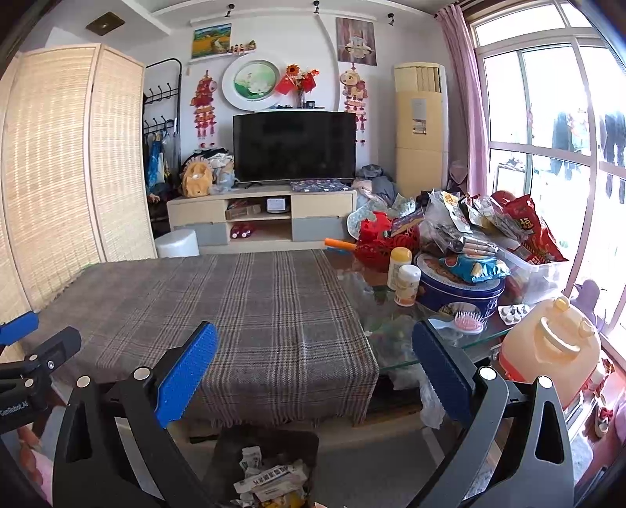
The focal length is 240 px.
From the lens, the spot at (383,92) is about 1.905 m away.
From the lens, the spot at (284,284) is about 0.606 m away.
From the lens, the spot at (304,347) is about 0.395 m away.
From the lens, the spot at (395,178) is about 2.140 m away.
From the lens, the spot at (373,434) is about 0.534 m away.
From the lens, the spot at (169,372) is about 0.070 m away.
